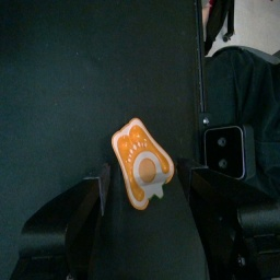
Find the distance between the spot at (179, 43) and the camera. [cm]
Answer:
21.2 centimeters
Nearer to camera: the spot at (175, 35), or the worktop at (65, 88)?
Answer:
The worktop at (65, 88)
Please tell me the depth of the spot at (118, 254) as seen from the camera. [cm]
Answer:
17.7 centimeters
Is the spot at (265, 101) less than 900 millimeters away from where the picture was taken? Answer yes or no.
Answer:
Yes
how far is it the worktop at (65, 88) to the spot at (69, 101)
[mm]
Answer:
10 millimeters
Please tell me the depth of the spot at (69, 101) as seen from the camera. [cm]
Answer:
16.0 centimeters
